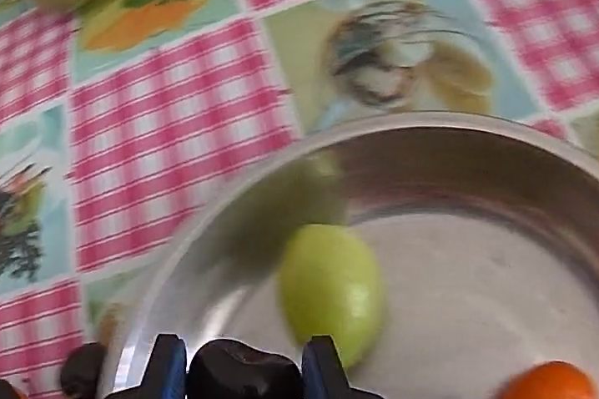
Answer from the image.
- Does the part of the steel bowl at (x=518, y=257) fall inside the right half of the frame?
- yes
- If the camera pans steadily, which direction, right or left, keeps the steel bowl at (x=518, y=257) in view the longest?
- right
